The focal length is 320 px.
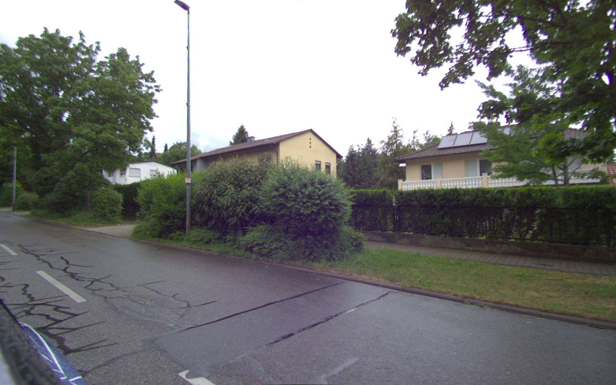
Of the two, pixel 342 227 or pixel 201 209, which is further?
pixel 201 209

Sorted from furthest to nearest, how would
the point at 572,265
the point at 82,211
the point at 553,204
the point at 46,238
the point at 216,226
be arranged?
the point at 82,211, the point at 46,238, the point at 216,226, the point at 553,204, the point at 572,265

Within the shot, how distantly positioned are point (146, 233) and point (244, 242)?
5.94 metres

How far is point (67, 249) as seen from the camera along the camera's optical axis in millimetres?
10181

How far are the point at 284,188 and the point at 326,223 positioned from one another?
1472 mm

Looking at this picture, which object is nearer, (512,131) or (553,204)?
(553,204)

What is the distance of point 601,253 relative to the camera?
7759 mm

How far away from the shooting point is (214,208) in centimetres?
1085

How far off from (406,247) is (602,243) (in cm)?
481

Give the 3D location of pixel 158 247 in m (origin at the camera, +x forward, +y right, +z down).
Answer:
(11.61, -5.23, 1.98)

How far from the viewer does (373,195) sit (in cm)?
1170

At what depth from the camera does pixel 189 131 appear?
468 inches

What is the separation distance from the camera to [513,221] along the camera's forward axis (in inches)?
358

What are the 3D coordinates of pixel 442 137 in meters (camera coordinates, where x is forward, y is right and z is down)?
(56.62, 24.62, -9.22)

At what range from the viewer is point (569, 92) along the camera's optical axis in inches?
245

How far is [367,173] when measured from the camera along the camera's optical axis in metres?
64.3

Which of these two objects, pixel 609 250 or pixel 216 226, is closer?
pixel 609 250

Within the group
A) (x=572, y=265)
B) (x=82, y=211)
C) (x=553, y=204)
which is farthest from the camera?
(x=82, y=211)

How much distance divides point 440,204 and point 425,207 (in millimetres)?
596

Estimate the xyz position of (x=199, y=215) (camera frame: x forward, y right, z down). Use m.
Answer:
(13.69, -4.45, 1.01)

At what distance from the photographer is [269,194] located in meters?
9.01

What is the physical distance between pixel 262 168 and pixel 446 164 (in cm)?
1916

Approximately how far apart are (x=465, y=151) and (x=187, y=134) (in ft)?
65.7
